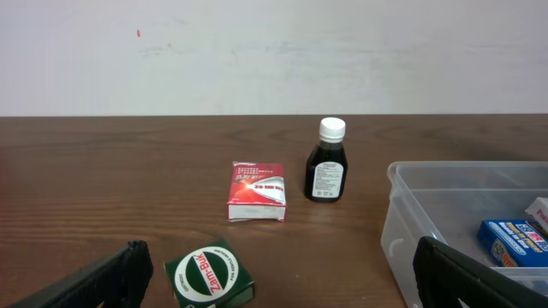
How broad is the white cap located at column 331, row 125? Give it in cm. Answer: 3 cm
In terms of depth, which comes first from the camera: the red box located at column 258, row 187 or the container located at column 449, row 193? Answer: the container
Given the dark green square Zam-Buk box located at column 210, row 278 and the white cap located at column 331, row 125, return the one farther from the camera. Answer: the white cap
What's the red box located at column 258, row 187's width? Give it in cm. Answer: 7 cm
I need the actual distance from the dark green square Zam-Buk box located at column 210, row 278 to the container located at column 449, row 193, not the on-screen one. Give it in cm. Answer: 25 cm
